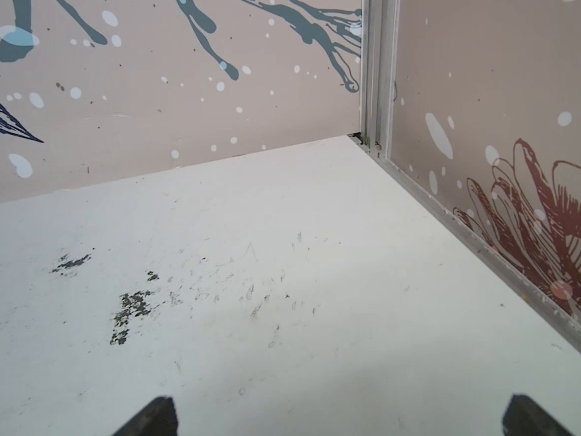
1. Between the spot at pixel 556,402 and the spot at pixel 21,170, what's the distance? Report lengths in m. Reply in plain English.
As the crow flies, the spot at pixel 556,402 to the spot at pixel 21,170 is 0.568 m.
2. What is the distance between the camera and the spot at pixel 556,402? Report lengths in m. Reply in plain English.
From the viewpoint of this photo, the spot at pixel 556,402 is 0.179 m away.
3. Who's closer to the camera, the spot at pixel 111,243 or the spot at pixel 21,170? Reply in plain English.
In this photo, of the spot at pixel 111,243 and the spot at pixel 21,170, the one closer to the camera is the spot at pixel 111,243.
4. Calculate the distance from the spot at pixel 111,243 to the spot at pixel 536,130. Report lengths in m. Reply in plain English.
The straight-line distance between the spot at pixel 111,243 and the spot at pixel 536,130 is 0.391 m.
